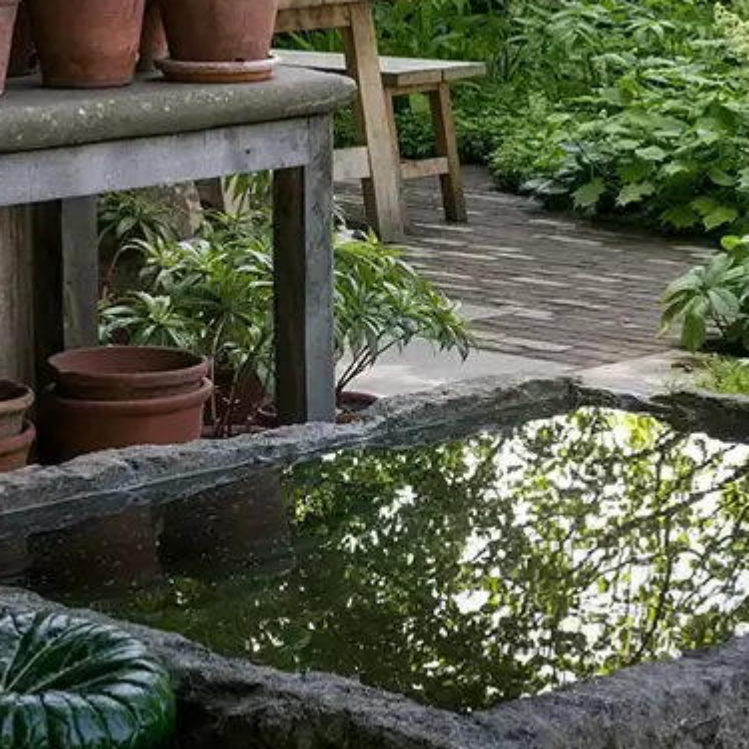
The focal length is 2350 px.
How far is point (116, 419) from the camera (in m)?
4.285
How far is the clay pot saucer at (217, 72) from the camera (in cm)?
426.6
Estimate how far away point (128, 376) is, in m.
4.363
